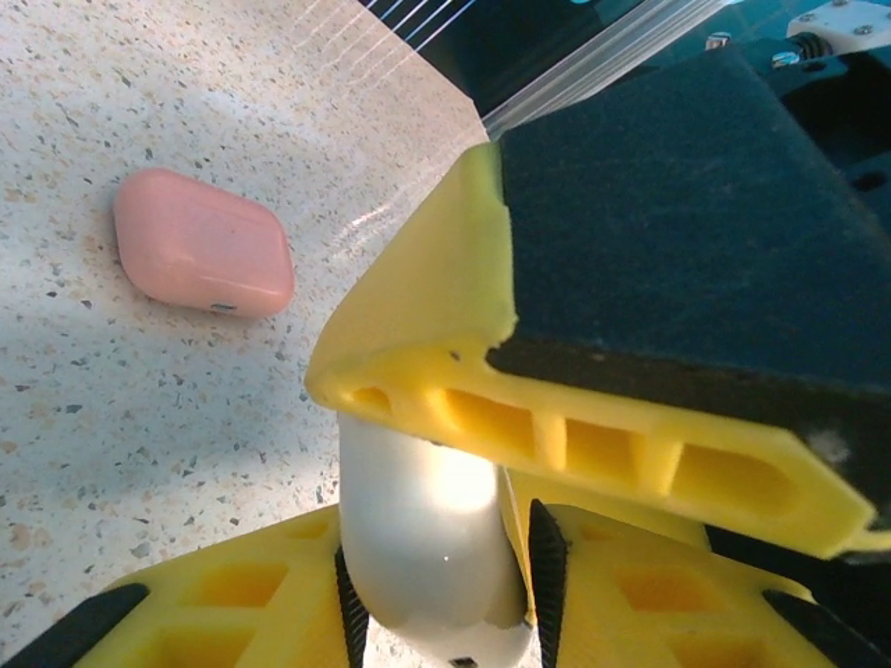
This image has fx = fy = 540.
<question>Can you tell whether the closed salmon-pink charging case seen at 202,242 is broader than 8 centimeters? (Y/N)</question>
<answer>N.</answer>
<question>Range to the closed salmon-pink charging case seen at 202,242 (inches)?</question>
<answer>6.5 inches.</answer>
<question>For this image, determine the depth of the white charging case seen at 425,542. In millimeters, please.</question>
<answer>62 millimeters.</answer>
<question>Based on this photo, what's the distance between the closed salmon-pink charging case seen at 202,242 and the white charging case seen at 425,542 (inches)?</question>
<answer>5.4 inches.</answer>
